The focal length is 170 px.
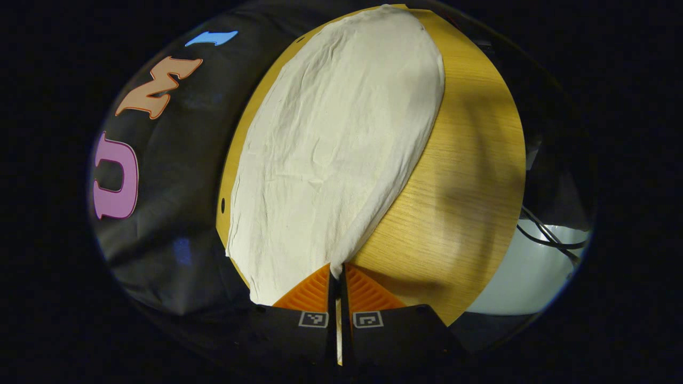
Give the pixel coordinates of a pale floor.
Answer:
[533,278]

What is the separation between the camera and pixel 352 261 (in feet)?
0.444

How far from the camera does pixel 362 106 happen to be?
0.449 feet

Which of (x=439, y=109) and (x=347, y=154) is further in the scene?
(x=347, y=154)

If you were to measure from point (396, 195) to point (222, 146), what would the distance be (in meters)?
0.663

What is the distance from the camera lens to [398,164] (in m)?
0.112

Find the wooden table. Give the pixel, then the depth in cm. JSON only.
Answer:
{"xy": [469, 176], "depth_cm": 8.6}

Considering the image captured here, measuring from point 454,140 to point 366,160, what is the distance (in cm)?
7.0

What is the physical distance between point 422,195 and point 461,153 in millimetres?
43

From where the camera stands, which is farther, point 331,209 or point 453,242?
point 331,209

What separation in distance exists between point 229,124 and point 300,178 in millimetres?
587

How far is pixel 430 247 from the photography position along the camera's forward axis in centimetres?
9.8

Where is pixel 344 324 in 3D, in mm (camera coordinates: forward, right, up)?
(60, 2, -71)

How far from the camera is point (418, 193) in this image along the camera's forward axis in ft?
0.353

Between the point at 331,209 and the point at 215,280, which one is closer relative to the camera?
the point at 331,209

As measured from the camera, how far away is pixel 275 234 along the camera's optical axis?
7.91 inches

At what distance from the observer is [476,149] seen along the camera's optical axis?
0.082 m

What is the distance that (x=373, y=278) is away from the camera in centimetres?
12.1

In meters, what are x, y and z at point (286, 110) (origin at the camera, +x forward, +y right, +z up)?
(0.194, -0.073, 0.129)
